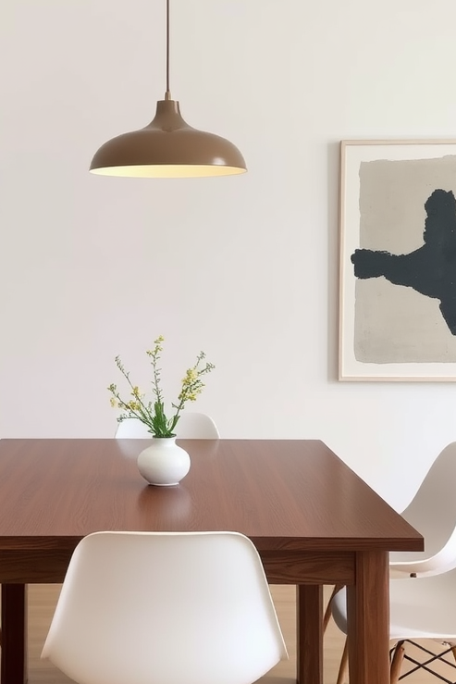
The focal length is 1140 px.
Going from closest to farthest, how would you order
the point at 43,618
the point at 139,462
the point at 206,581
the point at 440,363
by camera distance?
the point at 206,581
the point at 139,462
the point at 43,618
the point at 440,363

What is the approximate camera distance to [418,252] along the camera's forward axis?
17.7ft

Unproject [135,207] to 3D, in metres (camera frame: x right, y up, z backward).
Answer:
(-0.44, 0.63, -5.36)

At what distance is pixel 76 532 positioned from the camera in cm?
258

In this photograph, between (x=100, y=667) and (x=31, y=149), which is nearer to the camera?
(x=100, y=667)

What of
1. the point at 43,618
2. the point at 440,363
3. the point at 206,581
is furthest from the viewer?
the point at 440,363

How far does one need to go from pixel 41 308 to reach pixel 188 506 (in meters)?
2.61

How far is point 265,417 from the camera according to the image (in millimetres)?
5450

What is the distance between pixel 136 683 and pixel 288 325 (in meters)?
3.19

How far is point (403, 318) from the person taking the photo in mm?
5421

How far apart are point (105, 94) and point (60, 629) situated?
11.3ft

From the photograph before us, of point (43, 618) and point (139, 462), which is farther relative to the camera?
point (43, 618)

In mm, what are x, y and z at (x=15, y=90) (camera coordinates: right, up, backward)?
(-1005, 1188, -5314)

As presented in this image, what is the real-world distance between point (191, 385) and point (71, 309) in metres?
2.06

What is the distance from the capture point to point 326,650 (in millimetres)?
4306

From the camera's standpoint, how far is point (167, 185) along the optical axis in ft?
17.6

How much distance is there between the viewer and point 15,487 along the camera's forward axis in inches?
125

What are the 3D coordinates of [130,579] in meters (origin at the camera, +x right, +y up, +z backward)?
(-0.20, -0.49, -2.32)

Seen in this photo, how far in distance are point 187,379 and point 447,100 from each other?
2650 mm

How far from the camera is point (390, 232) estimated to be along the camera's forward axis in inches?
212

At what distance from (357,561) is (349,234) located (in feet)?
9.55

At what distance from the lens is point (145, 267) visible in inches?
212

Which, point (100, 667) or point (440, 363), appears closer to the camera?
point (100, 667)
